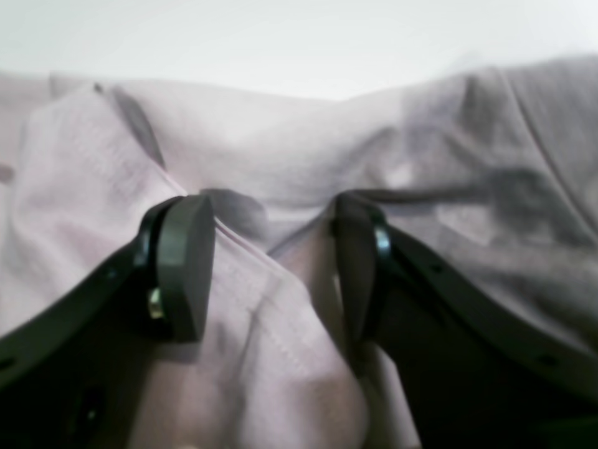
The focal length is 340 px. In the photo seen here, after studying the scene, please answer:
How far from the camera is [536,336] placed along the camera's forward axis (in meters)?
0.060

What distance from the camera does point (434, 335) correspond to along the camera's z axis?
0.234ft

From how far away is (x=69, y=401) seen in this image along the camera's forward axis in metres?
0.057

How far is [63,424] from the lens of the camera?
0.184 ft

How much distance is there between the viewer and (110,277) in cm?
7.4

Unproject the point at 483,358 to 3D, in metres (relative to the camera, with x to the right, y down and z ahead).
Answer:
(0.030, 0.022, 0.059)

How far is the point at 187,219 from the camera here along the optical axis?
0.085 meters

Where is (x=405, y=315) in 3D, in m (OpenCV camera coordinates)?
(0.024, 0.021, 0.081)

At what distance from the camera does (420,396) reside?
0.255ft

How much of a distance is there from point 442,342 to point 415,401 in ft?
0.065

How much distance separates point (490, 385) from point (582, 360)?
13 mm

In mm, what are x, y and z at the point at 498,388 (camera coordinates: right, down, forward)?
(32, 26, 57)

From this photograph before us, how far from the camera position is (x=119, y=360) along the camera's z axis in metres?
0.072

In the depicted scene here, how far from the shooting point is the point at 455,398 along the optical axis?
67 millimetres

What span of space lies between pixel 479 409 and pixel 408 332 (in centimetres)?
2.1
